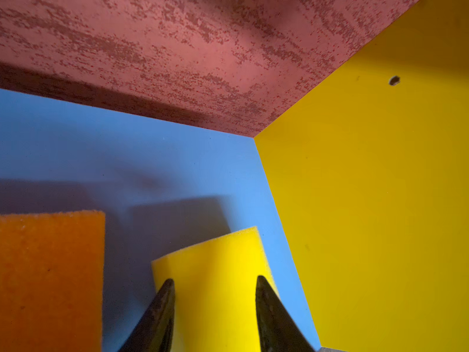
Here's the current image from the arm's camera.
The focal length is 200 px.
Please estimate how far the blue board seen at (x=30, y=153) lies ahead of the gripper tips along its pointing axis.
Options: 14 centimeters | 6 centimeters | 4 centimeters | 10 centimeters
4 centimeters

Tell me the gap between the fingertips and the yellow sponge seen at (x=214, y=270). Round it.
2 centimeters.

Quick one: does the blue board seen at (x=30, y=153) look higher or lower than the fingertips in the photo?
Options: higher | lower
higher

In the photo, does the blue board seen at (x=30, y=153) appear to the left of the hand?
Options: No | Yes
Yes

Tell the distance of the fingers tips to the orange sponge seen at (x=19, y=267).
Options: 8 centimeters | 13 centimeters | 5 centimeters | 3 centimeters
8 centimeters

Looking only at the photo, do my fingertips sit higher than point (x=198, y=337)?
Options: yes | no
yes

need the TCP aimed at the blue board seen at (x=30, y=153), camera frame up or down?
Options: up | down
up

